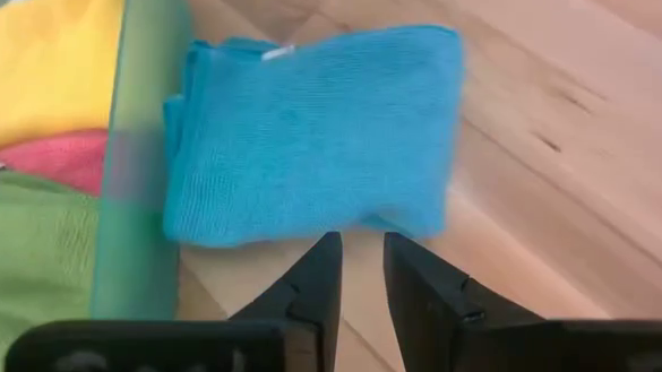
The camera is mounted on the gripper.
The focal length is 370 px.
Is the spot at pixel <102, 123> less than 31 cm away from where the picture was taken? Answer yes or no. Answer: Yes.
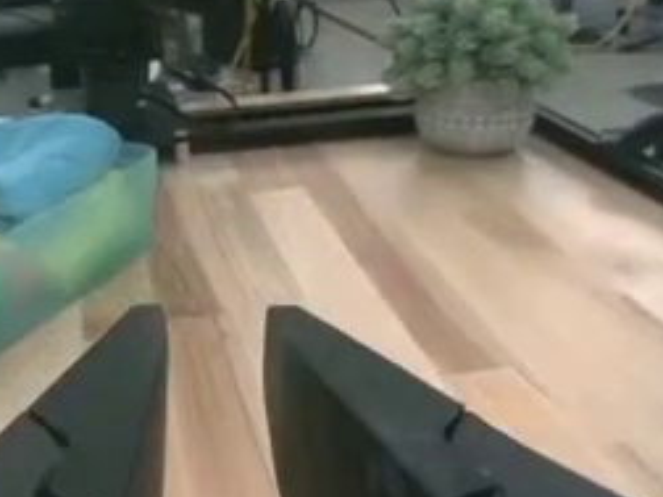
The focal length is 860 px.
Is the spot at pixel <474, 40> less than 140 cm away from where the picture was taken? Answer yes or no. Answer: Yes.
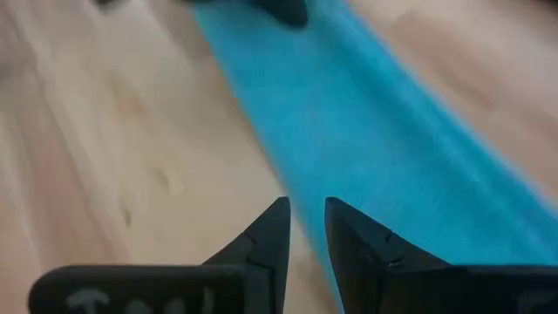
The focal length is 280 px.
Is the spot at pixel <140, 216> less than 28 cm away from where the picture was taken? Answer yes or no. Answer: Yes.
